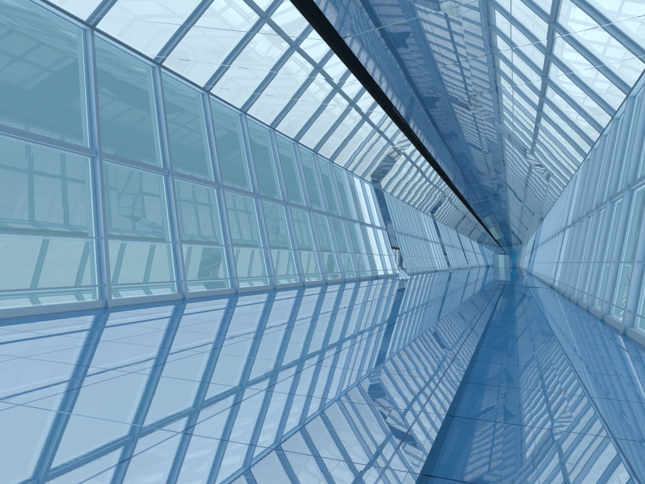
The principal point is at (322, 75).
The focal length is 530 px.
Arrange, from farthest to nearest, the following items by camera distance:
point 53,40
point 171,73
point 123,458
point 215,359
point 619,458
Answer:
1. point 53,40
2. point 171,73
3. point 215,359
4. point 619,458
5. point 123,458

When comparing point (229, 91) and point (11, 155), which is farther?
point (11, 155)

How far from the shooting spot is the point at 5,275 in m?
44.7

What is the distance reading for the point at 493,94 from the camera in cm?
1034

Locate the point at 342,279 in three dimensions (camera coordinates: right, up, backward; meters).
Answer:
(0.70, -6.95, -18.21)

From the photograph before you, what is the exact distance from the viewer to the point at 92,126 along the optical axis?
8721mm

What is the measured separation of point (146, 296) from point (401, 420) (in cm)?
662

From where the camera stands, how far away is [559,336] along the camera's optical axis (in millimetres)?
6647

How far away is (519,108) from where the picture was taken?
37.7ft

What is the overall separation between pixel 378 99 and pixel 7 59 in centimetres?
5213

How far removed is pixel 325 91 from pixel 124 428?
7591 millimetres

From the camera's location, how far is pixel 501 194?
82.5 feet

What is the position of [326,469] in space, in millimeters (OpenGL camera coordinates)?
(17, -1635, -2214)

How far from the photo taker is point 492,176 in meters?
19.8

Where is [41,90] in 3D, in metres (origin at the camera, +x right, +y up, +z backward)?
(-26.39, -1.38, -50.15)

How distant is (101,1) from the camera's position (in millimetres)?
7769

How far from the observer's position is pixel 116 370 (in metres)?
3.78

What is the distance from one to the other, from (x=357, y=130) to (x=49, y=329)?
879 cm

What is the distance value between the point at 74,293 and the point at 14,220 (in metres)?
9.55

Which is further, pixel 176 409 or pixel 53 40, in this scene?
pixel 53 40

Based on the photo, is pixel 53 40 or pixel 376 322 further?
pixel 53 40

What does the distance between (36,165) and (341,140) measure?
136 feet

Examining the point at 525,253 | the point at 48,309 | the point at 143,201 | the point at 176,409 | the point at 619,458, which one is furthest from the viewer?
the point at 143,201
